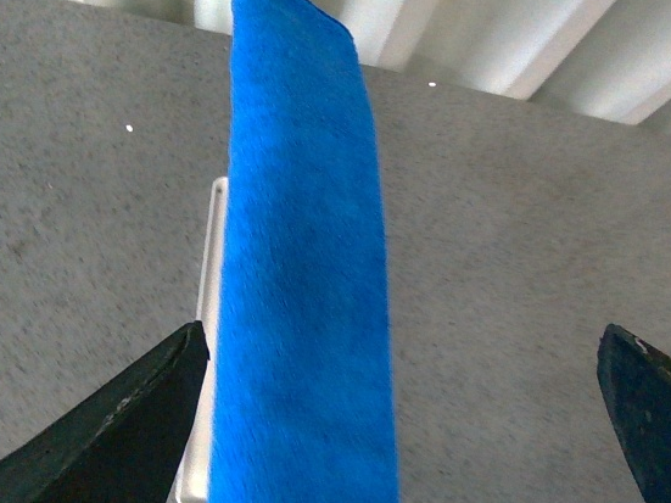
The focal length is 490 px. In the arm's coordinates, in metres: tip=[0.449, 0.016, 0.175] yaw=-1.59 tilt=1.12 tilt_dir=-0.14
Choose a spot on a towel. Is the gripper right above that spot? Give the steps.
Towel: at (303, 453)
Going straight down, the gripper lands at: (303, 447)
Gap right in the picture ≈ 0.000 m
Gap up in the picture ≈ -0.002 m
Picture right, in the arm's axes = (cos(yaw), sin(yaw)) = (cos(-1.59), sin(-1.59)) = (-0.019, -1.000)
Picture up, in the arm's axes = (-sin(yaw), cos(yaw)) = (1.000, -0.019)
Move = gap right * picture right + gap up * picture up = 0.000 * (-0.019, -1.000) + (-0.002) * (1.000, -0.019) = (-0.002, 0.000) m
Target = tip + move = (0.449, 0.016) + (-0.002, 0.000) = (0.447, 0.016) m
Length of the move = sqrt((-0.002)^2 + 0.000^2) = 0.002 m
Lined up (within 0.02 m)? 0.002 < 0.02, so yes
